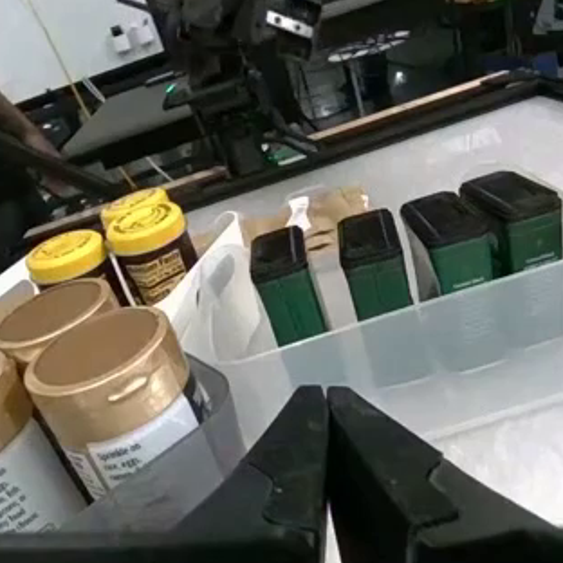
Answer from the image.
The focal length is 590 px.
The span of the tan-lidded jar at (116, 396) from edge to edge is 0.054 m.
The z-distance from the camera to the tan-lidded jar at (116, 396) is 0.205 m.
